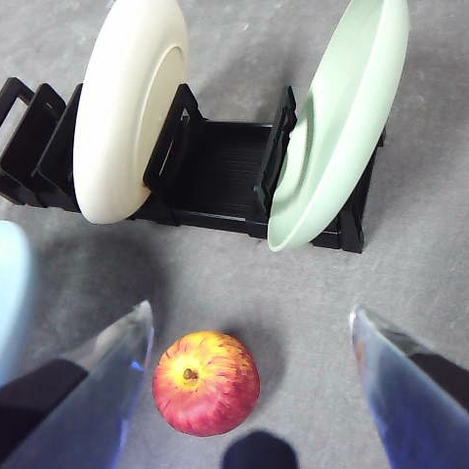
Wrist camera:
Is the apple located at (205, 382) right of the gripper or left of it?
Left.

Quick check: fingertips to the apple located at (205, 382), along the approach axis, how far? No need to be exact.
Approx. 123 mm.

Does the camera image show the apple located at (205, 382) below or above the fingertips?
Below.

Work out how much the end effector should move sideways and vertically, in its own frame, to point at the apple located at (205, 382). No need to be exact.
Left: 31 mm, down: 127 mm.

